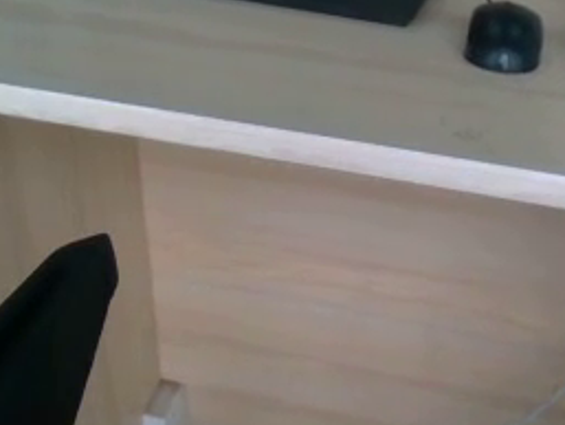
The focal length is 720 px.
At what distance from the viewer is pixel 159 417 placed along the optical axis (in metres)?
1.16

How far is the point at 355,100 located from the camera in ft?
1.37

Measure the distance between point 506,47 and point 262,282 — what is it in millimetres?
624

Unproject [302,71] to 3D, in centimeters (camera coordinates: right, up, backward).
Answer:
(1.1, 8.6, -45.5)

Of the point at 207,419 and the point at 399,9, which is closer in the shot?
the point at 399,9

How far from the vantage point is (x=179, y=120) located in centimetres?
39.1

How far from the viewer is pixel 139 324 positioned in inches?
42.52

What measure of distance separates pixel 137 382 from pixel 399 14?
77.2cm

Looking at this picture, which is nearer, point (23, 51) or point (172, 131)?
point (172, 131)

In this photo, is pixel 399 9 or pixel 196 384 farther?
pixel 196 384

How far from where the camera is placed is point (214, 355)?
1136 millimetres

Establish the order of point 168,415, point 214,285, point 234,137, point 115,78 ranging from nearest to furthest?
point 234,137 < point 115,78 < point 214,285 < point 168,415

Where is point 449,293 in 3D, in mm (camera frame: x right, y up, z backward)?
(224, -113, -950)

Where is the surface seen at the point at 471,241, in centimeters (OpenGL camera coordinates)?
(23.9, -3.8, -90.0)

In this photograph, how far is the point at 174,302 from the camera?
43.15 inches

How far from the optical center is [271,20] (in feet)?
1.76

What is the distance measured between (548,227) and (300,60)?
516 millimetres

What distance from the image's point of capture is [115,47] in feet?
1.56

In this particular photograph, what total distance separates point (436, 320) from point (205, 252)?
34.2cm

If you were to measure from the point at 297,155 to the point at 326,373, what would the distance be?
0.76 metres

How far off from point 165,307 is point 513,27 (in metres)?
0.76

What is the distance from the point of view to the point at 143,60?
456 millimetres

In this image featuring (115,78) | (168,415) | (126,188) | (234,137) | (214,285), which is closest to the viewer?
(234,137)
